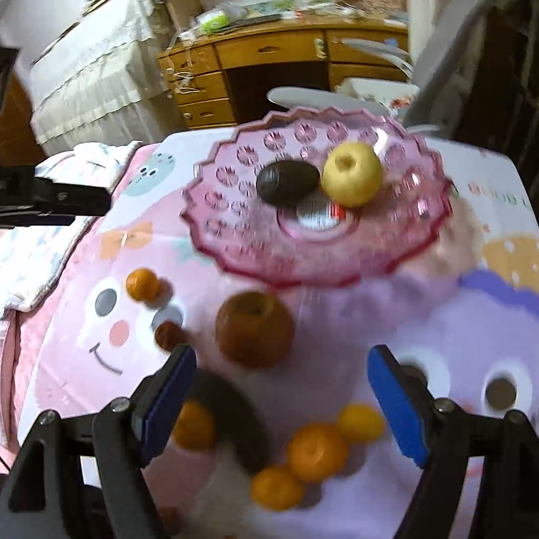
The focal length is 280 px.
Operator: If a laser dot intended for the large reddish-orange fruit at pixel x=256, y=328 fell on the yellow apple, would the dot be off to the right or left of where it should be?
(A) right
(B) left
Robot: A
Operator: A bar sliding in from the left side of the image would reach which one last, the large reddish-orange fruit at pixel x=256, y=328 or the small mandarin at pixel x=142, y=285?
(A) the small mandarin
(B) the large reddish-orange fruit
Robot: B
Operator: If the image were flipped left-to-right, on which side of the small mandarin at pixel x=142, y=285 would the dark avocado be, left or right?
(A) right
(B) left
Robot: B
Operator: Which side of the dark avocado, left or right, should a spoon go if it must sit between the dark avocado and the small dark red fruit at pixel x=169, y=335 in the picture?
(A) right
(B) left
Robot: B
Operator: From the camera's view, which side of the yellow apple should I push, left or right, to slide it away from the small dark red fruit at pixel x=169, y=335?
(A) right
(B) left
Robot: B
